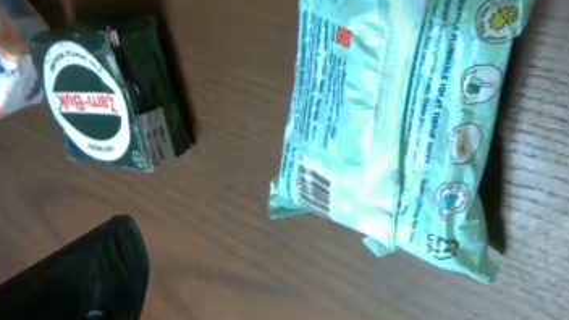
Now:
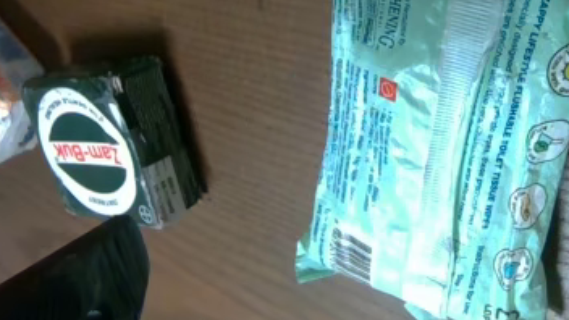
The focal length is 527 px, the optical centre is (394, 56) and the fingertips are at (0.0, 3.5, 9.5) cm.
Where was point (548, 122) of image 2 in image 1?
[478, 65]
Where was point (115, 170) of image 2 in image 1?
[112, 118]
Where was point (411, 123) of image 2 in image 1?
[363, 66]
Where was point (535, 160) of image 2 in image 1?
[469, 101]
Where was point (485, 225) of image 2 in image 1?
[427, 160]
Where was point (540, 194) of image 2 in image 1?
[475, 134]
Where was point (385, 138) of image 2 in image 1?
[341, 81]
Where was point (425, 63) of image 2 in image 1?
[375, 13]
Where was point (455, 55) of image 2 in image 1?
[399, 6]
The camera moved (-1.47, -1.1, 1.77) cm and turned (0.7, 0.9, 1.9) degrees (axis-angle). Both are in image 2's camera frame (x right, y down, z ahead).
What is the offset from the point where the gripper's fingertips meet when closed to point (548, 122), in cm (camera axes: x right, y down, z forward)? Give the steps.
In image 1: (478, 65)
Lens distortion: small
Corrected for the turn = (478, 65) rotated by (-0.7, -0.9, -1.9) degrees = (470, 69)
Shift in x = 470 - 548 = -78 px
Pixels from centre = 470 - 394 = 76 px
Depth = (focal length * move right - pixels from centre * move ahead) / shift = (527 * (-1.47) - 76 * 1.77) / (-78) = (-774.69 - 134.52) / (-78) = -909.21 / (-78) = 11.7 cm
Right of the camera = (x - centre x) * depth / focal length = (548 - 394) * 11.7 / 527 = 3.4 cm
Down from the camera = (y - centre y) * depth / focal length = (122 - 56) * 11.7 / 527 = 1.5 cm
From the fingertips = (right, down, depth) - fingertips = (3.4, 1.5, 11.7) - (0.0, 3.5, 9.5) = (3.4, -2.0, 2.2) cm
Is that point where the fingertips would close? no
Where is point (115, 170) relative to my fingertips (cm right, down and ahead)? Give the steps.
In image 1: (112, 118)
Lens distortion: small
Corrected for the turn = (112, 118) rotated by (-0.7, -0.9, -1.9) degrees = (103, 135)
Shift in y = 135 - 170 = -35 px
Pixels from centre = 135 - 56 = 79 px
Depth = (focal length * move down - pixels from centre * move ahead) / shift = (527 * (-1.1) - 79 * 1.77) / (-35) = (-579.7 - 139.83) / (-35) = -719.53 / (-35) = 20.6 cm
Right of the camera = (x - centre x) * depth / focal length = (115 - 394) * 20.6 / 527 = -10.9 cm
Down from the camera = (y - centre y) * depth / focal length = (170 - 56) * 20.6 / 527 = 4.5 cm
From the fingertips = (right, down, depth) - fingertips = (-10.9, 4.5, 20.6) - (0.0, 3.5, 9.5) = (-10.9, 1.0, 11.1) cm
Is that point where the fingertips would close? no
